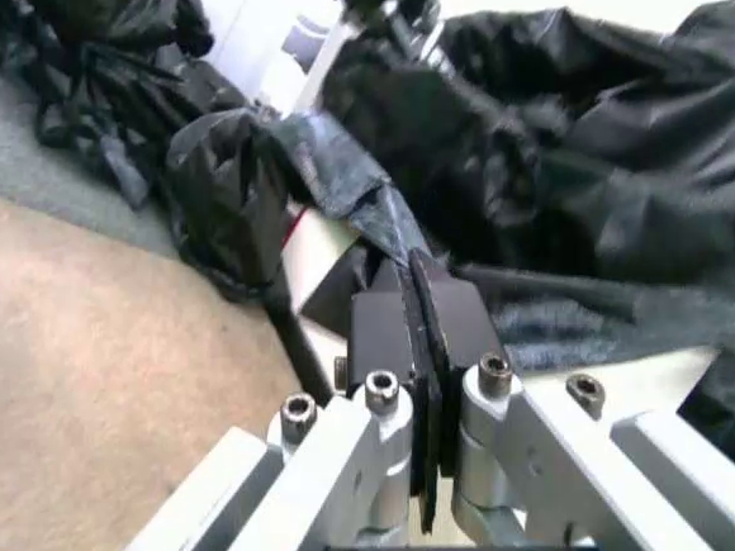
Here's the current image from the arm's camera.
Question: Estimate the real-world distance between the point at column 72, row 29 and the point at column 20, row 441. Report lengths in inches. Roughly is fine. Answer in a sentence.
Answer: The point at column 72, row 29 and the point at column 20, row 441 are 25 inches apart.

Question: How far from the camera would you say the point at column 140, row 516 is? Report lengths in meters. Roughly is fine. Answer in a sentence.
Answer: Relative to the camera, the point at column 140, row 516 sits at a depth of 0.42 meters.

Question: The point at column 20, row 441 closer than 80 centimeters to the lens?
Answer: yep

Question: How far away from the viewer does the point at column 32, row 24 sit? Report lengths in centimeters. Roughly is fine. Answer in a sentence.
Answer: In this image, the depth of the point at column 32, row 24 is roughly 74 centimeters.

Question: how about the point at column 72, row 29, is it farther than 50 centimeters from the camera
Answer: yep

